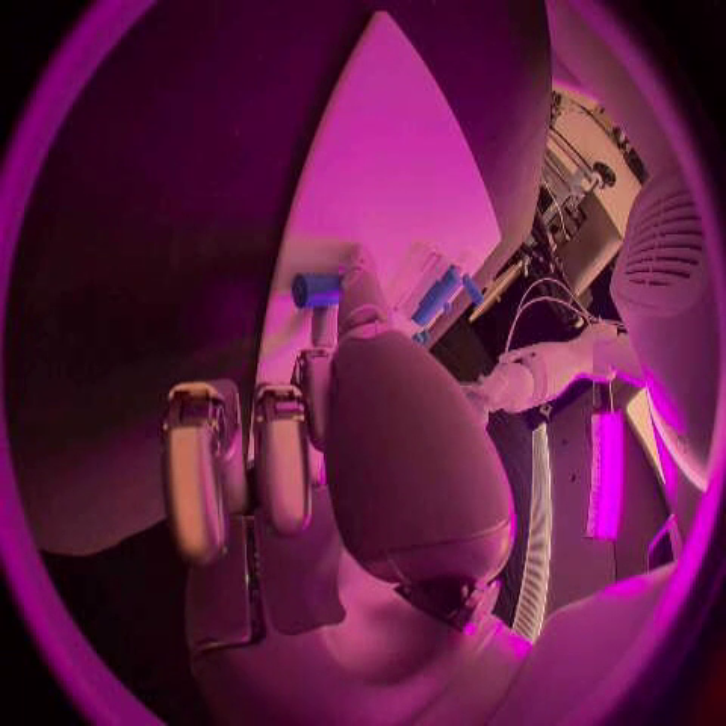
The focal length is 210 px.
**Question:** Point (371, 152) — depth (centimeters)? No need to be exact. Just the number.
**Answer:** 7

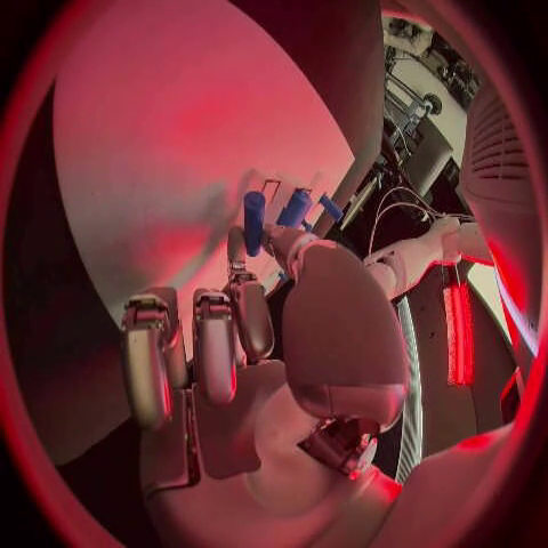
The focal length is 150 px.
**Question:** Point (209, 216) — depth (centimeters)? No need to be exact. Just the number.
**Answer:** 10

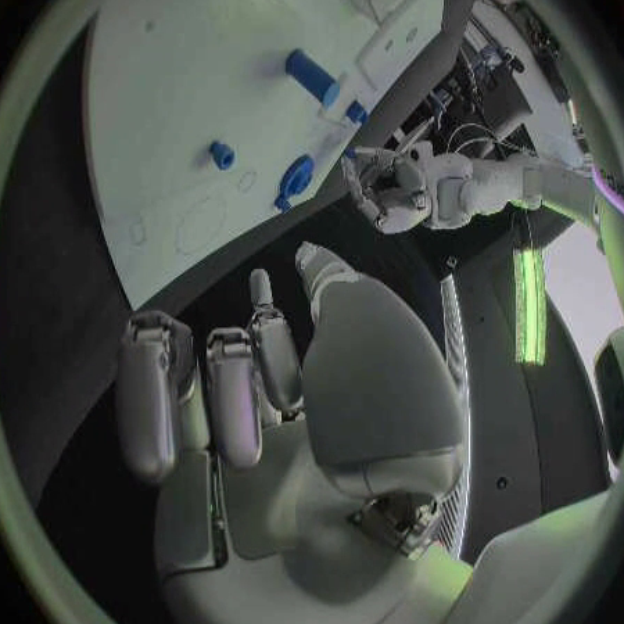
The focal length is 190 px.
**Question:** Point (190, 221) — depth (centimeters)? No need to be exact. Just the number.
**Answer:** 15

